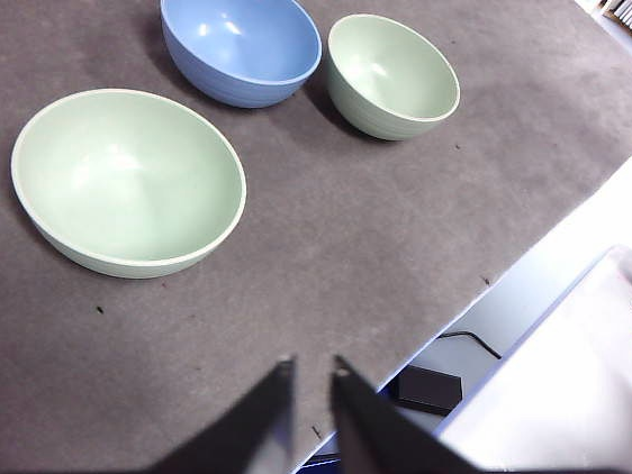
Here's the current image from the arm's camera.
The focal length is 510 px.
To be level with the pale green bowl at (124, 179), the gripper must still advance 10.0 inches.
To be in line with the pale green bowl at (124, 179), the fingertips should slide 5.3 inches left.
From the current fingertip position, the blue ribbed bowl at (238, 46) is reached by moving 2.8 inches left, 4.0 inches up and 16.5 inches forward.
